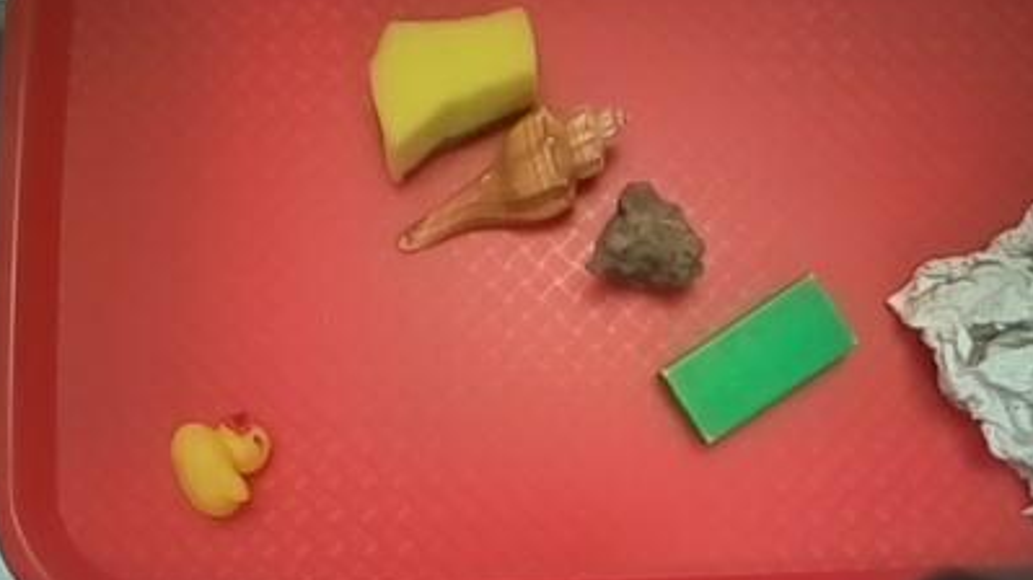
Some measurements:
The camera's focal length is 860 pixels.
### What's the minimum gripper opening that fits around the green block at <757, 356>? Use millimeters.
31 mm

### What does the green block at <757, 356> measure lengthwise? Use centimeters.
6.2 cm

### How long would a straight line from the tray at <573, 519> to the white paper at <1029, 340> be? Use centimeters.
15.9 cm

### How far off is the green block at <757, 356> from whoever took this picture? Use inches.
11.0 in

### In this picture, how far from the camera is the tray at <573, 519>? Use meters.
0.288 m

